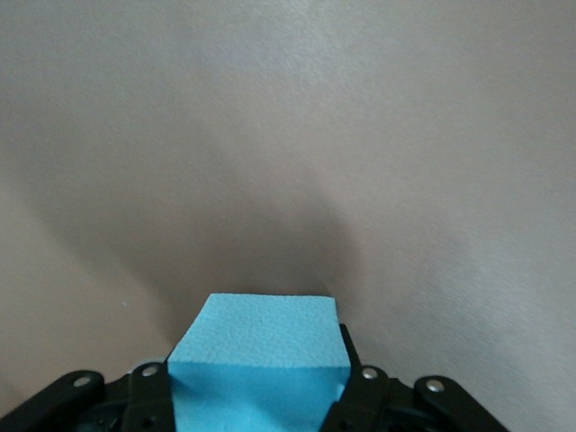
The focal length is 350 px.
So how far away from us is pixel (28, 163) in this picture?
17.1 centimeters

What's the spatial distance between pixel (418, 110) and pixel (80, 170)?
15.9 centimeters

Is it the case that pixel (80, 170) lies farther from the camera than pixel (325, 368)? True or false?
True

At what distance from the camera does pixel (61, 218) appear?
17.4 centimeters

